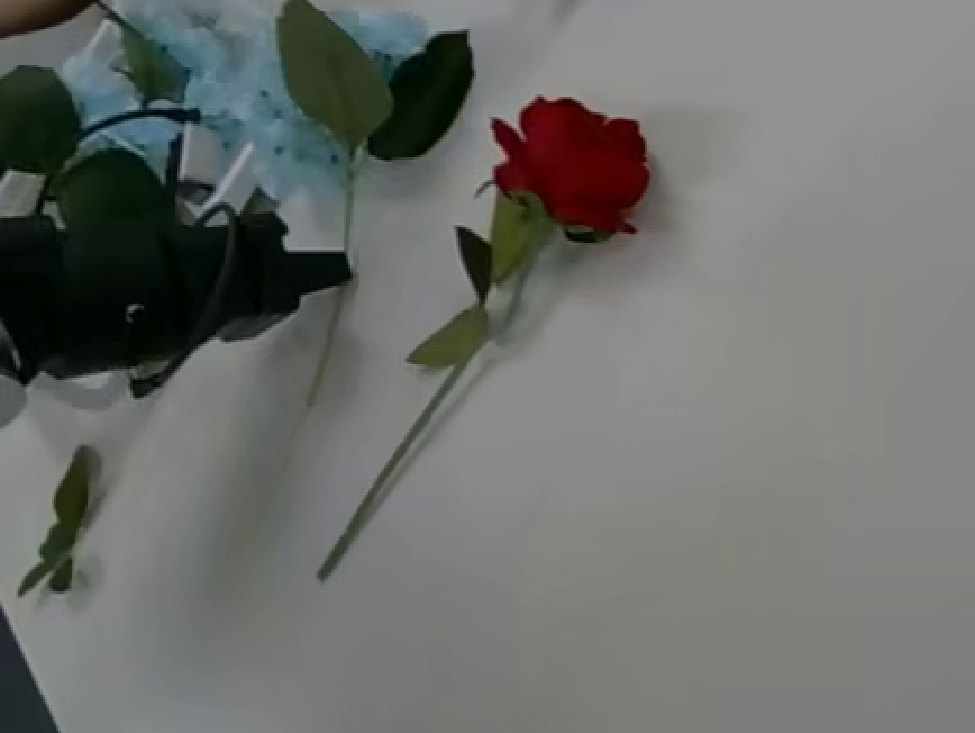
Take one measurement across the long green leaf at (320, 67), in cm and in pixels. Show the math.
Physical size ≈ 9.2 cm
Opposite edges: (277, 27), (380, 124)
Size in pixels = sqrt((380 - 277)^2 + (124 - 27)^2) = 141 px
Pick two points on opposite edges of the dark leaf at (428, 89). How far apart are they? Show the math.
Physical size ≈ 10.1 cm
Opposite edges: (404, 157), (449, 35)
Size in pixels = sqrt((449 - 404)^2 + (157 - 35)^2) = 130 px
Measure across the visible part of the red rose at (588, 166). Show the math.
Physical size ≈ 7.7 cm
Opposite edges: (502, 166), (645, 166)
Size in pixels = 645 - 502 = 143 px
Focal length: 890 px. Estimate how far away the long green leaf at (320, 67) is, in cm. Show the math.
Distance = focal length * physical size / size in pixels = 890 * 9.2 / 141 = 58.1 cm
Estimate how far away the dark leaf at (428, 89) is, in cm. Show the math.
Distance = focal length * physical size / size in pixels = 890 * 10.1 / 130 = 69.1 cm
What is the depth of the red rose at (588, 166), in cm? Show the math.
Distance = focal length * physical size / size in pixels = 890 * 7.7 / 143 = 47.9 cm
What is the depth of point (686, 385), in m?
0.43
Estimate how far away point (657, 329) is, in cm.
45.3
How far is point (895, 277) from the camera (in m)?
0.39
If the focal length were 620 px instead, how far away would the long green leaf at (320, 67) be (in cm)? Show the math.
Distance = focal length * physical size / size in pixels = 620 * 9.2 / 141 = 40.5 cm
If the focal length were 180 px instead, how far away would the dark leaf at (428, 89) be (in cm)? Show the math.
Distance = focal length * physical size / size in pixels = 180 * 10.1 / 130 = 14.0 cm
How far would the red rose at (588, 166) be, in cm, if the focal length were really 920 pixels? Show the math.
Distance = focal length * physical size / size in pixels = 920 * 7.7 / 143 = 49.5 cm
